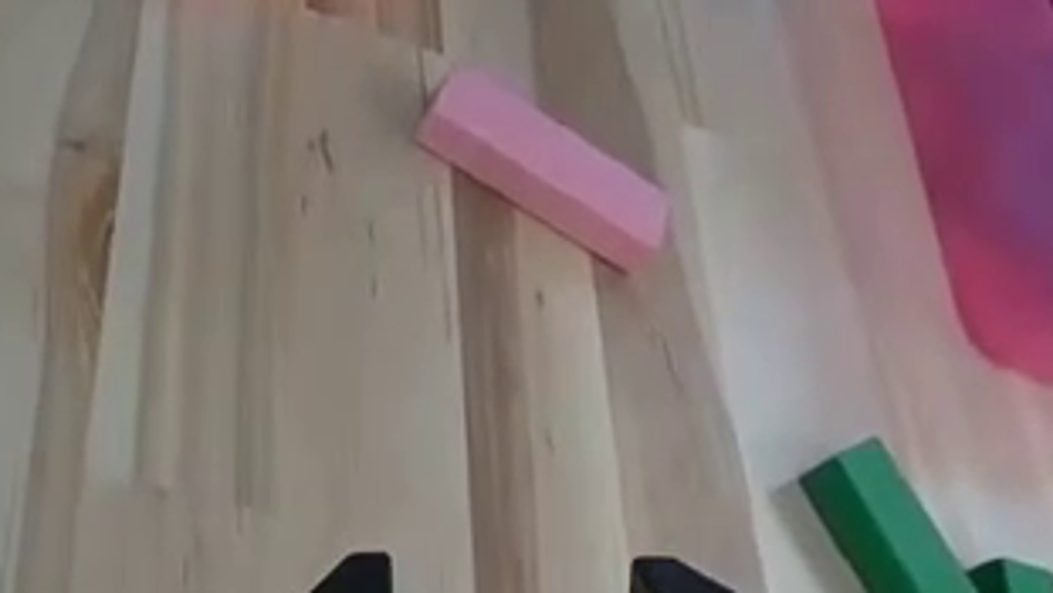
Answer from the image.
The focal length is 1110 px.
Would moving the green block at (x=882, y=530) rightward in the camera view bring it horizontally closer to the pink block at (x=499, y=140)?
no
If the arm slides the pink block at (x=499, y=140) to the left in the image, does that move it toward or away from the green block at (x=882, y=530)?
away from
